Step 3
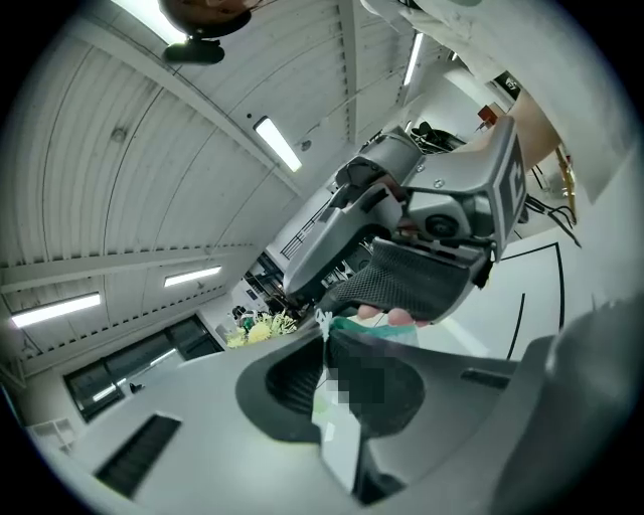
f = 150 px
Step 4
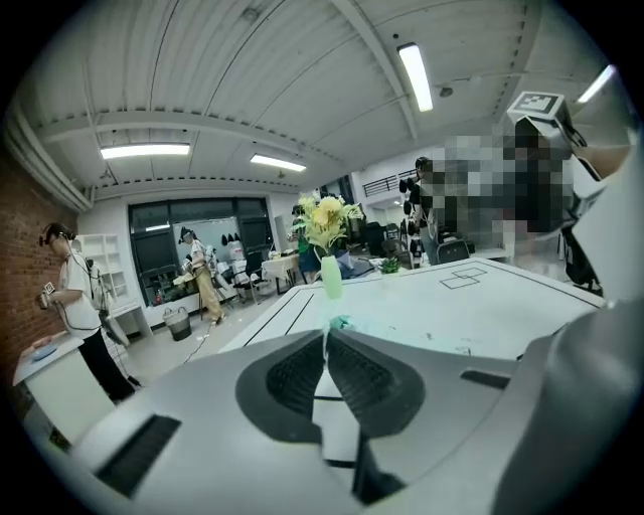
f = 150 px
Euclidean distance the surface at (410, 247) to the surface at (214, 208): 4.5 metres
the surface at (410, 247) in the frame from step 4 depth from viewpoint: 2.8 metres
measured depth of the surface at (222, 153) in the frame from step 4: 2.1 metres
